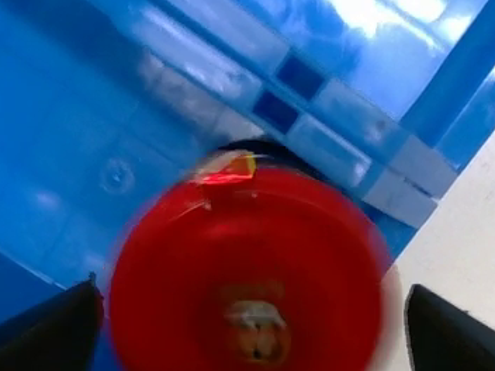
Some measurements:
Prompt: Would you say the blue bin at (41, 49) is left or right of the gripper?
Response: left

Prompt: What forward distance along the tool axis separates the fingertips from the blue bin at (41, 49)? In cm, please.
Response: around 13.7 cm

